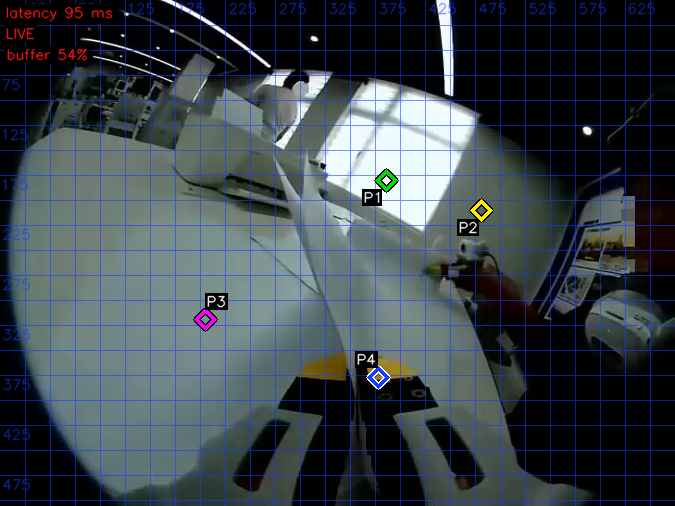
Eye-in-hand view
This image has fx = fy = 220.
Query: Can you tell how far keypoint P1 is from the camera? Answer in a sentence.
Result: Keypoint P1 sits 262 centimetres from the camera.
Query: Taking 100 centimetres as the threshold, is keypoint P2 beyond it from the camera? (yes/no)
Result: Yes
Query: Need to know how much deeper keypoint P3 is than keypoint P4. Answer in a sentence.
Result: From the viewpoint, keypoint P3 is farther than keypoint P4 by approximately 4 centimetres.
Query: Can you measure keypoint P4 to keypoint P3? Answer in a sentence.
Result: The direct distance between keypoint P4 and keypoint P3 works out to 12 centimetres.
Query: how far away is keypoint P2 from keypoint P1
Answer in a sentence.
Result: Measured in 3D, the distance from keypoint P1 to keypoint P2 is 121 centimetres.
